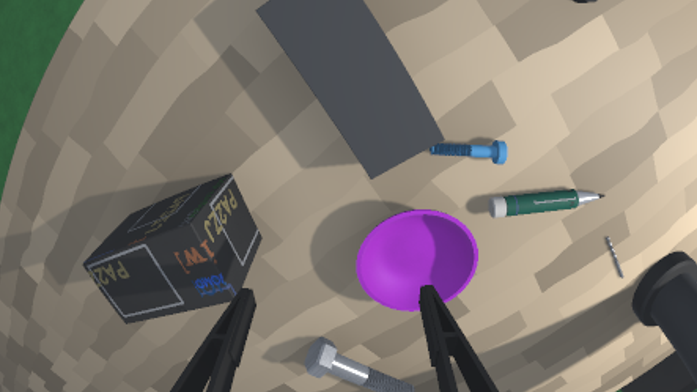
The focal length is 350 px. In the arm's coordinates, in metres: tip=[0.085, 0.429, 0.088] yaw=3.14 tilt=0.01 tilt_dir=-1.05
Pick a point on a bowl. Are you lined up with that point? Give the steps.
Bowl: at (416, 258)
Spot straight below the gripper: (343, 193)
Gap right in the image ≈ 0.051 m
Gap up in the image ≈ -0.051 m
Image right, in the arm's axes = (cos(yaw), sin(yaw)) = (cos(3.14), sin(3.14)) = (-1.000, 0.002)
Image up, in the arm's axes = (-sin(yaw), cos(yaw)) = (-0.002, -1.000)
Move = gap right * image right + gap up * image up = 0.051 * (-1.000, 0.002) + (-0.051) * (-0.002, -1.000) = (-0.051, 0.051) m
Target = tip + move = (0.085, 0.429) + (-0.051, 0.051) = (0.034, 0.480) m
Length of the move = sqrt((-0.051)^2 + 0.051^2) = 0.072 m
Lined up (within 0.02 m)? 0.072 >= 0.02, so no
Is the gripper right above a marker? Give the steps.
Marker: at (538, 202)
Spot straight below the gripper: (343, 193)
Gap right in the image ≈ 0.133 m
Gap up in the image ≈ 0.000 m
Image right, in the arm's axes = (cos(yaw), sin(yaw)) = (cos(3.14), sin(3.14)) = (-1.000, 0.002)
Image up, in the arm's axes = (-sin(yaw), cos(yaw)) = (-0.002, -1.000)
Move = gap right * image right + gap up * image up = 0.133 * (-1.000, 0.002) + 0.000 * (-0.002, -1.000) = (-0.133, 0.000) m
Target = tip + move = (0.085, 0.429) + (-0.133, 0.000) = (-0.048, 0.429) m
Length of the move = sqrt((-0.133)^2 + 0.000^2) = 0.133 m
Lined up (within 0.02 m)? 0.133 >= 0.02, so no
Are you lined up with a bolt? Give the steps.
Bolt: at (474, 150)
Spot straight below the gripper: (343, 193)
Gap right in the image ≈ 0.081 m
Gap up in the image ≈ 0.033 m
Image right, in the arm's axes = (cos(yaw), sin(yaw)) = (cos(3.14), sin(3.14)) = (-1.000, 0.002)
Image up, in the arm's axes = (-sin(yaw), cos(yaw)) = (-0.002, -1.000)
Move = gap right * image right + gap up * image up = 0.081 * (-1.000, 0.002) + 0.033 * (-0.002, -1.000) = (-0.081, -0.033) m
Target = tip + move = (0.085, 0.429) + (-0.081, -0.033) = (0.004, 0.396) m
Length of the move = sqrt((-0.081)^2 + (-0.033)^2) = 0.087 m
Lined up (within 0.02 m)? 0.087 >= 0.02, so no
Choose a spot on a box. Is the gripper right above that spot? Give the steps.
Box: at (178, 254)
Spot straight below the gripper: (343, 193)
Gap right in the image ≈ -0.087 m
Gap up in the image ≈ -0.001 m
Image right, in the arm's axes = (cos(yaw), sin(yaw)) = (cos(3.14), sin(3.14)) = (-1.000, 0.002)
Image up, in the arm's axes = (-sin(yaw), cos(yaw)) = (-0.002, -1.000)
Move = gap right * image right + gap up * image up = -0.087 * (-1.000, 0.002) + (-0.001) * (-0.002, -1.000) = (0.087, 0.001) m
Target = tip + move = (0.085, 0.429) + (0.087, 0.001) = (0.172, 0.430) m
Length of the move = sqrt(0.087^2 + 0.001^2) = 0.087 m
Lined up (within 0.02 m)? 0.087 >= 0.02, so no
